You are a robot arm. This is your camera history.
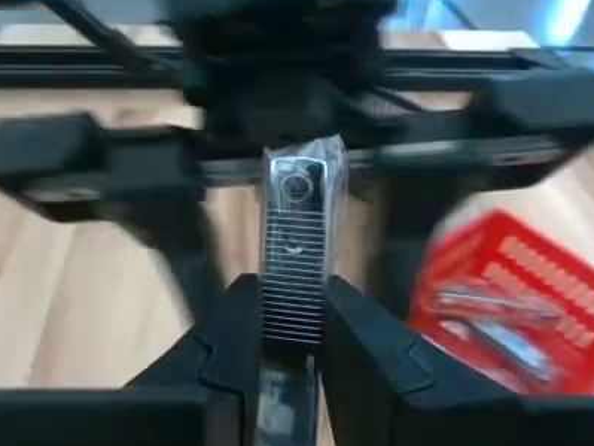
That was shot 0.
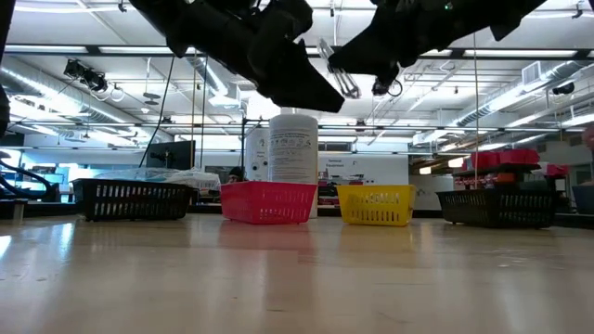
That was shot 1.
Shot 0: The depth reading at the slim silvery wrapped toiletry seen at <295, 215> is 0.099 m.
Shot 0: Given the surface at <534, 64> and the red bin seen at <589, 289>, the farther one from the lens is the surface at <534, 64>.
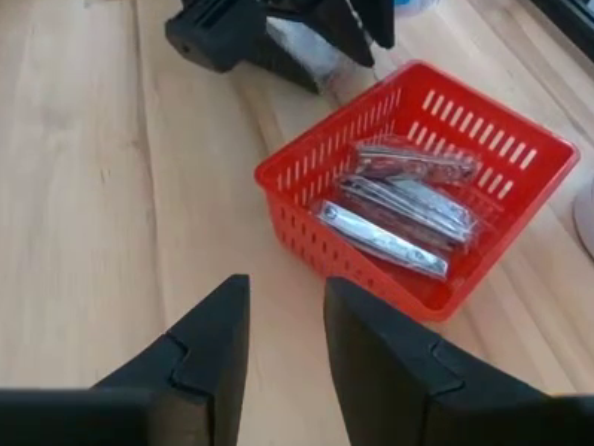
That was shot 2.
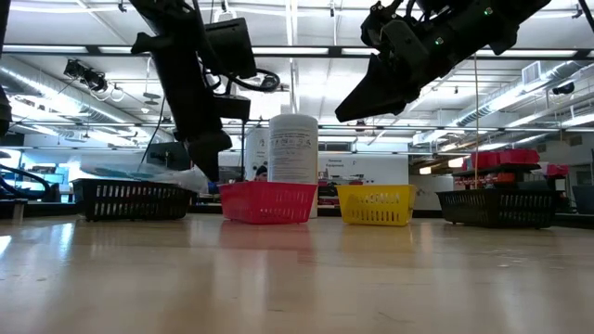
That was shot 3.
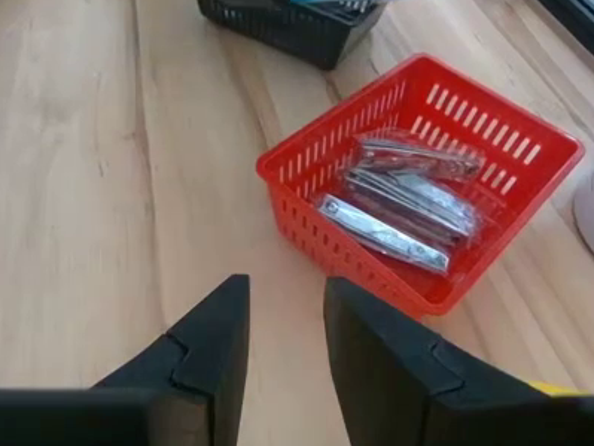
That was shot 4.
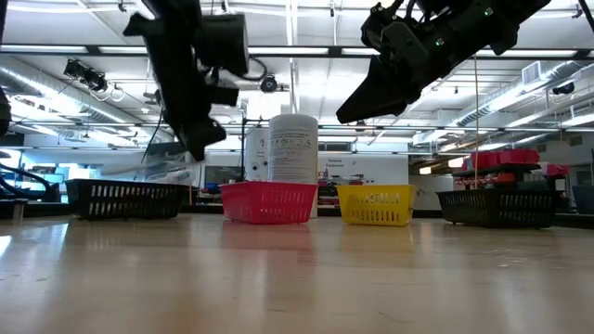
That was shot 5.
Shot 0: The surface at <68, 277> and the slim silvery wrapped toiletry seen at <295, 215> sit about 0.294 m from each other.
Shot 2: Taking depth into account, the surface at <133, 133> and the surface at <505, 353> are 0.262 m apart.
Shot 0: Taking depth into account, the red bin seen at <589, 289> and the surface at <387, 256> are 0.245 m apart.
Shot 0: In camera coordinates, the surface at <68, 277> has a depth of 0.338 m.
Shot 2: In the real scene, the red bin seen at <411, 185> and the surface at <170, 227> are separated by 0.150 m, point to point.
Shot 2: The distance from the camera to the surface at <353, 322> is 0.087 m.
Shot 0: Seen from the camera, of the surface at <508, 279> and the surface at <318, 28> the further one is the surface at <508, 279>.
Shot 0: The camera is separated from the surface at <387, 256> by 0.136 m.
